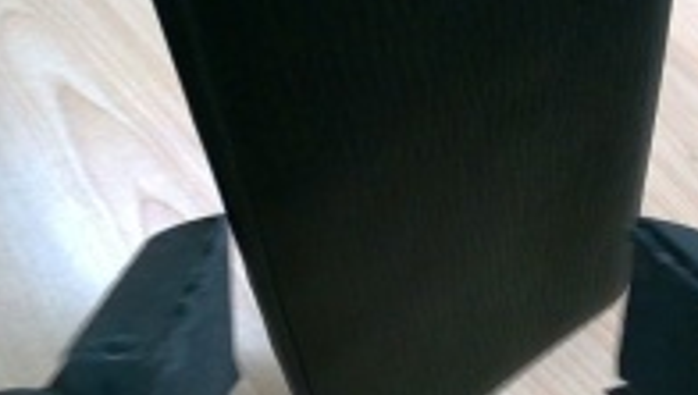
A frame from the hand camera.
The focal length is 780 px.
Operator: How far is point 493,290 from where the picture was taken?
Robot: Estimated at 6.4 inches.
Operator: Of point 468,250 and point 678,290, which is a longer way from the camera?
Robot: It would be point 468,250.
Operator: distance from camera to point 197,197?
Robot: Around 10.2 inches.
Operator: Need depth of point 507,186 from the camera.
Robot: I'd estimate 5.7 inches.
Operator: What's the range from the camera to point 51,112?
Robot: It's roughly 10.5 inches from the lens.
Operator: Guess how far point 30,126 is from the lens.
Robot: The depth is 10.3 inches.
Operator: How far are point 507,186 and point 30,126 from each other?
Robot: Looks like 7.1 inches.
